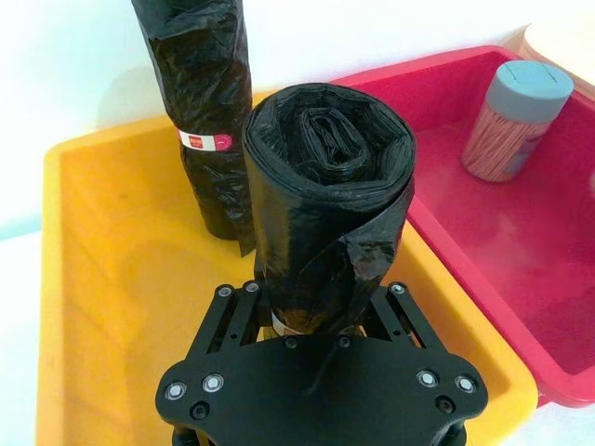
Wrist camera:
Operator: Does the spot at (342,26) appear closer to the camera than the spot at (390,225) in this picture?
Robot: nope
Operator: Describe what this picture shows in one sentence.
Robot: A black gripper holds a roll of black plastic bags above a yellow bin containing another black roll, next to a red bin with a container of toothpicks in it.
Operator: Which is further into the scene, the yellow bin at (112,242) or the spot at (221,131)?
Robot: the yellow bin at (112,242)
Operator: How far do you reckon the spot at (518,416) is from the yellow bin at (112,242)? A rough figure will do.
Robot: approximately 0.26 meters
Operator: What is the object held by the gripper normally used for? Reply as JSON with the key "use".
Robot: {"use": "lining bins and collecting rubbish"}
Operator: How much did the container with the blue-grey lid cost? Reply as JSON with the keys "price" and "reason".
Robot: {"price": null, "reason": "The photo can't show what the container cost, so I can't tell."}
